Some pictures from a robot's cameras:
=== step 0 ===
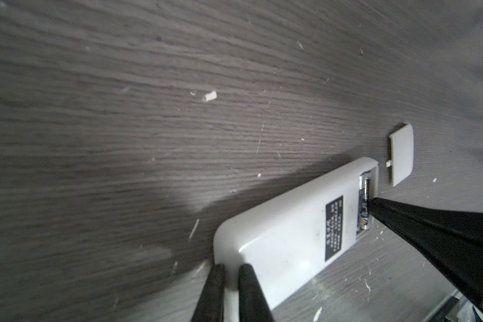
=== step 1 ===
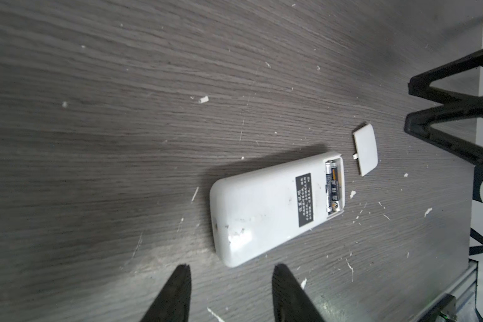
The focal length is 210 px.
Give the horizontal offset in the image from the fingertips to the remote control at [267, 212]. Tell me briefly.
Around 2.8 cm to the right.
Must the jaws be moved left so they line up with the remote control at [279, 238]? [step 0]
No
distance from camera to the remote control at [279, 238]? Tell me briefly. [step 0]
Maybe 10.2 cm.
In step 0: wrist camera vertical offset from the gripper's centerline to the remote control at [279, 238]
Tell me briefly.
Estimate: 1.0 cm up.
